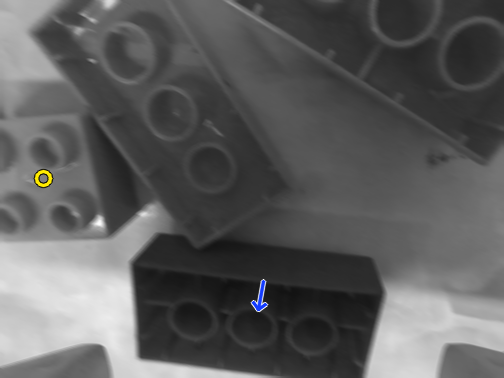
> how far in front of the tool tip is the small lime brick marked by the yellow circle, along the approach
1.7 centimetres
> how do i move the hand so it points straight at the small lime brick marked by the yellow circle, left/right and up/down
left: 5.7 centimetres, up: 4.3 centimetres
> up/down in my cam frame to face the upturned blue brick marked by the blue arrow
up
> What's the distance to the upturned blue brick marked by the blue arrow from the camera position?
9.5 centimetres
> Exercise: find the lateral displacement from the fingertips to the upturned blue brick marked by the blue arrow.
left: 0.4 centimetres
